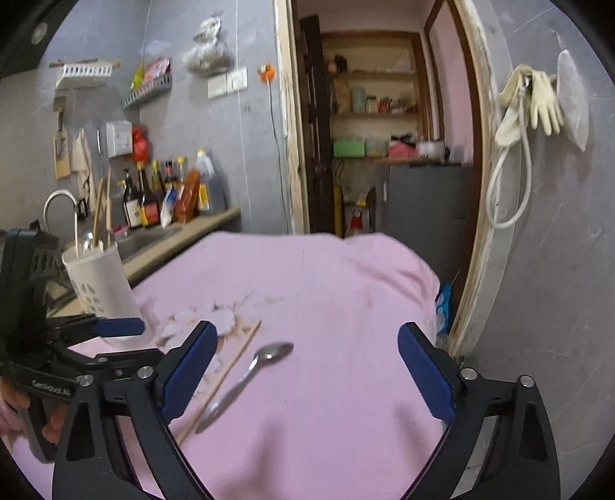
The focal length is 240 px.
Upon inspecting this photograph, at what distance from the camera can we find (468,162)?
0.984m

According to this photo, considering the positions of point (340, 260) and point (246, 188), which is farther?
point (246, 188)

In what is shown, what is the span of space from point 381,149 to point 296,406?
1.960 metres

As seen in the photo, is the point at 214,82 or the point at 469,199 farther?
the point at 469,199

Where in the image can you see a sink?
(154,237)

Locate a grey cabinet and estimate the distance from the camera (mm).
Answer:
(423, 208), 1046 mm

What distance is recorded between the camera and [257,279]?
0.367 meters

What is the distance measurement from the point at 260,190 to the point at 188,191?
0.882 ft

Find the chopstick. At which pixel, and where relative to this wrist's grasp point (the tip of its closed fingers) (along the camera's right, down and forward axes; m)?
[222, 378], offset (-0.082, 0.083, 0.071)

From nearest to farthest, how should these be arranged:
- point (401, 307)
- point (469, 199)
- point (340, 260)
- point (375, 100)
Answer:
point (401, 307)
point (340, 260)
point (469, 199)
point (375, 100)

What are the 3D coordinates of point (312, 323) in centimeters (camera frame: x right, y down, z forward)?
(0.8, 7.8, 27.0)

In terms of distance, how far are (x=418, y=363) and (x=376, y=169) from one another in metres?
1.422

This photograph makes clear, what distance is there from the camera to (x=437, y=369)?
0.219 feet

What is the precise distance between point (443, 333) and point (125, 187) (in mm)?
1671

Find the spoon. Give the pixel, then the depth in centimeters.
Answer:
(246, 381), 19.7 centimeters

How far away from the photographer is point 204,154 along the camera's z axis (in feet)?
2.480

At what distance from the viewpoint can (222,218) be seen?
0.777m

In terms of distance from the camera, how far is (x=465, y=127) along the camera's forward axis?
0.983 meters

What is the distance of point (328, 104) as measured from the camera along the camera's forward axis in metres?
1.471

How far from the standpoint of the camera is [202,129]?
0.768m

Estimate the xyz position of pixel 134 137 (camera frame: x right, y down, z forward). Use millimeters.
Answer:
(-763, -531, 749)

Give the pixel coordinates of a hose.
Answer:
(523, 122)
